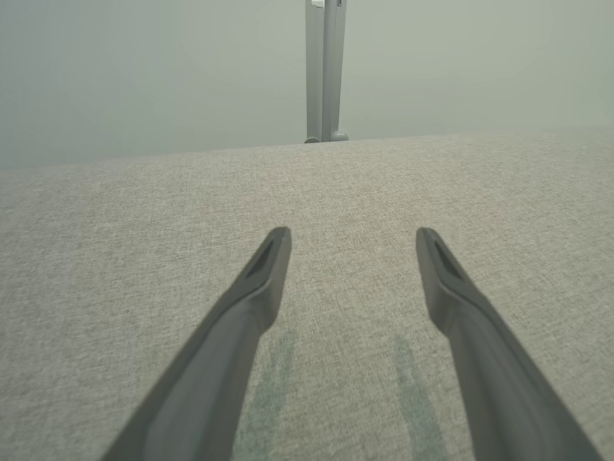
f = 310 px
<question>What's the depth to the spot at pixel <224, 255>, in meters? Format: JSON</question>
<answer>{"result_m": 0.171}</answer>
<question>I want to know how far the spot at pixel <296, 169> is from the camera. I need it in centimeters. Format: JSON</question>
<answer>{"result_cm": 26.0}</answer>
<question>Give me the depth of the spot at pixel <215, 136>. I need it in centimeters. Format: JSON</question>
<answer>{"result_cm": 60.1}</answer>
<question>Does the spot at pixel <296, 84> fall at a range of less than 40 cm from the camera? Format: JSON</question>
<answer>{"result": false}</answer>
